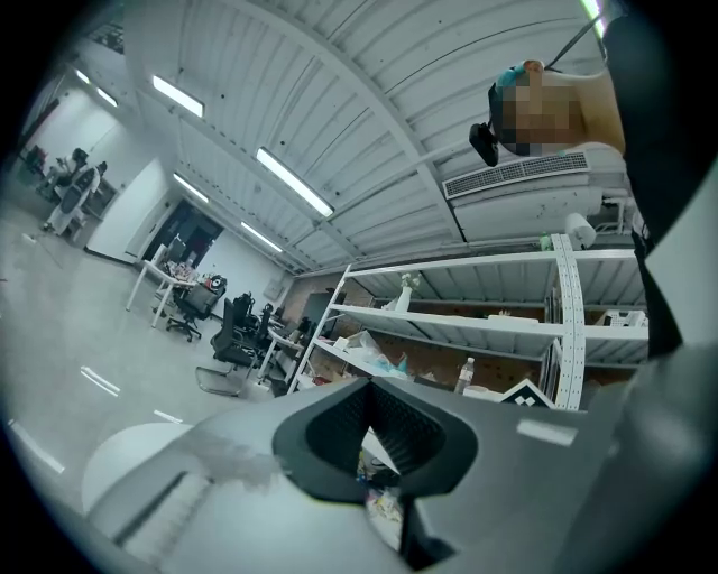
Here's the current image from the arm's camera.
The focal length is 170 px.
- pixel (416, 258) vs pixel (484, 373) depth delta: 1.1 m.
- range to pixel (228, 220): 3.5 m.
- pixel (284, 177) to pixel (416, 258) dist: 1.9 m.
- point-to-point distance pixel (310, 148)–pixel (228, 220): 3.3 m.
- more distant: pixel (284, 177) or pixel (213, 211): Pixel (213, 211).
